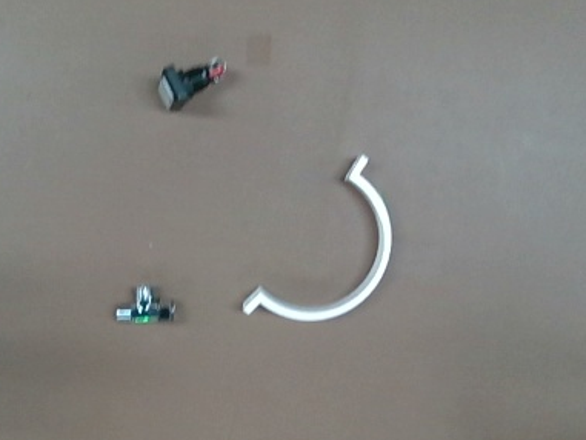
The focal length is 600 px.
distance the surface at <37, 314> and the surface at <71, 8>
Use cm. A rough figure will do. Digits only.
31
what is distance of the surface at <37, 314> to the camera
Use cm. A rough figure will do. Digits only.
60
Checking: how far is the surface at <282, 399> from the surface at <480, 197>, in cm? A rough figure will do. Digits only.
30
